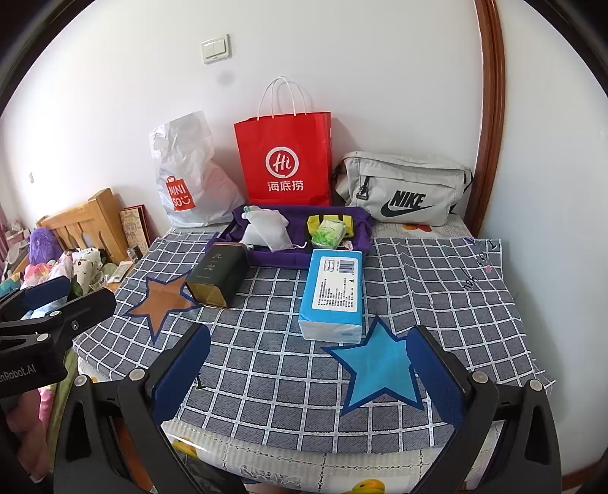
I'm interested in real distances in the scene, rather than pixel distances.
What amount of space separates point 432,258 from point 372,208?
0.20 m

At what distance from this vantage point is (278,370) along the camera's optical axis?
1.009 ft

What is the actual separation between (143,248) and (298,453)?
1.02 m

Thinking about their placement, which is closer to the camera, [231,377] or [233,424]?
[233,424]

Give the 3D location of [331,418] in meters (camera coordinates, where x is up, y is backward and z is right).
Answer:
(-0.204, -0.249, 0.028)

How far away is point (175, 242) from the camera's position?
1.908 feet

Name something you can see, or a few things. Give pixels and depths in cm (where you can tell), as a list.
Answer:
- white mesh pouch (265,227)
- dark tea tin (216,279): 37.7 cm
- green packet (328,231): 49.9 cm
- purple tray (288,258): 46.2 cm
- blue tissue pack (334,292): 34.7 cm

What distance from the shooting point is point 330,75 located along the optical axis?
490 mm

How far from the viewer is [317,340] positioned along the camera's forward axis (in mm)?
346

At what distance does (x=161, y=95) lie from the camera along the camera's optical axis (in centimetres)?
52.4

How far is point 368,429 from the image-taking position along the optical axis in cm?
22.9

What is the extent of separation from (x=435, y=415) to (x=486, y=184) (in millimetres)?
688

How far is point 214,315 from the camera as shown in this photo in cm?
39.0

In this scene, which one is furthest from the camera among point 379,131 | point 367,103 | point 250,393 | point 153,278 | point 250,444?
point 379,131

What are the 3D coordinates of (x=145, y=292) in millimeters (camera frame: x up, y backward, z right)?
(-77, -440, -376)

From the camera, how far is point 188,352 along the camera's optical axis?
0.08m

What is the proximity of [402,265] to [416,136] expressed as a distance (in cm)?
40.6

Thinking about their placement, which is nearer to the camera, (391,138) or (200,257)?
(200,257)
